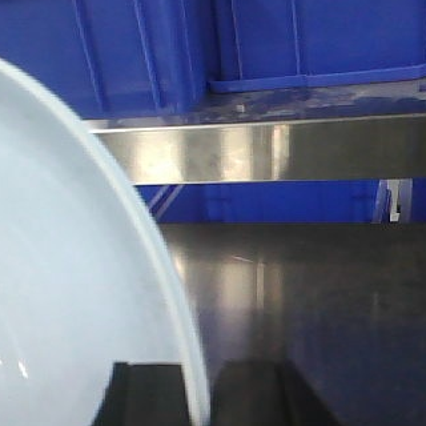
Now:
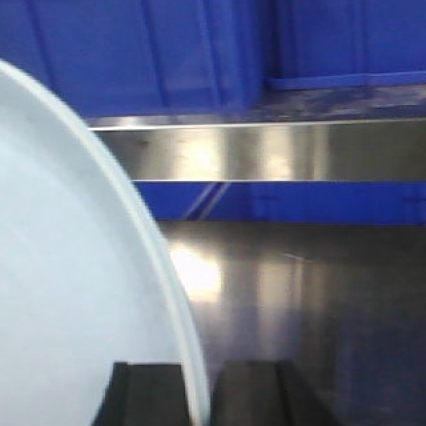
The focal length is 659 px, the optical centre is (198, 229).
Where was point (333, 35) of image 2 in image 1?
[271, 37]
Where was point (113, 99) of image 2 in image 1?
hidden
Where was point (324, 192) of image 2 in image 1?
[274, 192]
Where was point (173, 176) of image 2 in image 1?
hidden
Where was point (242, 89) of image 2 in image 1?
[183, 92]
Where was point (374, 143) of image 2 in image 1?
[308, 142]
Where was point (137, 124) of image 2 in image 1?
hidden
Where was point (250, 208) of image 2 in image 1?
[205, 210]
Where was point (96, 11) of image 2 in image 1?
[34, 16]
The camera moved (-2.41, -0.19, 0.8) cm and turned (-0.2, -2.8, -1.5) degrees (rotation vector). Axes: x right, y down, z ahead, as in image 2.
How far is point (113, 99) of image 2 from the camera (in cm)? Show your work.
In image 1: hidden, so can't triangulate
Depth by eye ≈ 73.5 cm
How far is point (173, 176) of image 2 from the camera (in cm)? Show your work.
In image 1: hidden, so can't triangulate
Depth by eye ≈ 66.8 cm
